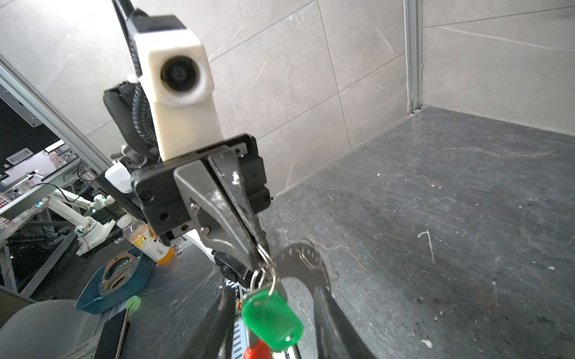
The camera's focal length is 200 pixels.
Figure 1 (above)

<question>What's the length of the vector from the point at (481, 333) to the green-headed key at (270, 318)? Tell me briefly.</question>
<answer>Just about 14.9 inches.</answer>
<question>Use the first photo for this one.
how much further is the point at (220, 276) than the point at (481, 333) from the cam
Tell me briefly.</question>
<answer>Around 10.6 inches, I think.</answer>
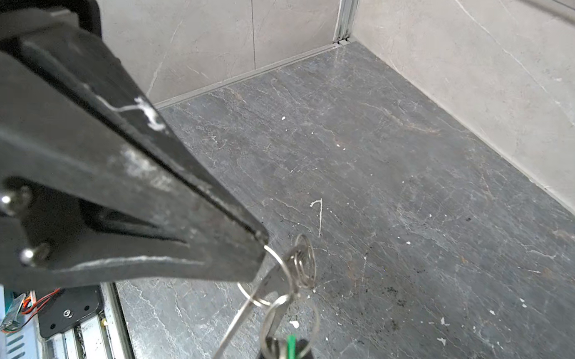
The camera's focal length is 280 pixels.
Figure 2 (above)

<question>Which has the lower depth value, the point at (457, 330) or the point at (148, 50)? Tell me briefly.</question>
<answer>The point at (457, 330) is closest.</answer>
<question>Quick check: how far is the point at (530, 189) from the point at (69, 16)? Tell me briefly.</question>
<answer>roughly 26.6 inches</answer>
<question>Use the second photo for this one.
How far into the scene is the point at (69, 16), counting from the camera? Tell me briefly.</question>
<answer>It's 4.0 inches away.</answer>
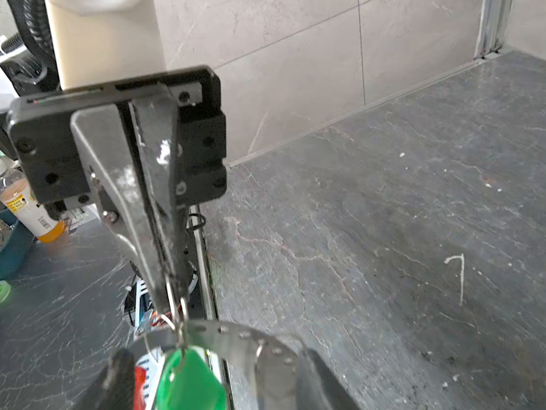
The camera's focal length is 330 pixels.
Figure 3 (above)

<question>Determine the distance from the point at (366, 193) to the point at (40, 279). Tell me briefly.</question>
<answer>Roughly 25.5 inches in a straight line.</answer>
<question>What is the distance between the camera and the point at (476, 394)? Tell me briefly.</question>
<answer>Its depth is about 15.3 inches.</answer>
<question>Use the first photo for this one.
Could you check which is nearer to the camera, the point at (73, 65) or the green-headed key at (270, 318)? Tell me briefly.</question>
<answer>The green-headed key at (270, 318) sits closer.</answer>
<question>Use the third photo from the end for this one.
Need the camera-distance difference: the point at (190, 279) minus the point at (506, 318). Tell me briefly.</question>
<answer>Just about 12.1 inches.</answer>
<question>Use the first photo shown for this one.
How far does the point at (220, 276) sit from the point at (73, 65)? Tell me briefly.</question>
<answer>It's about 24.1 inches.</answer>
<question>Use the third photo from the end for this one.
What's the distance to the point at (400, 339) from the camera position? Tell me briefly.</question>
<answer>12.6 inches.</answer>
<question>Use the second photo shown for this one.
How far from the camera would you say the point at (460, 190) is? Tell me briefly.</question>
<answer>That's 20.1 inches.</answer>
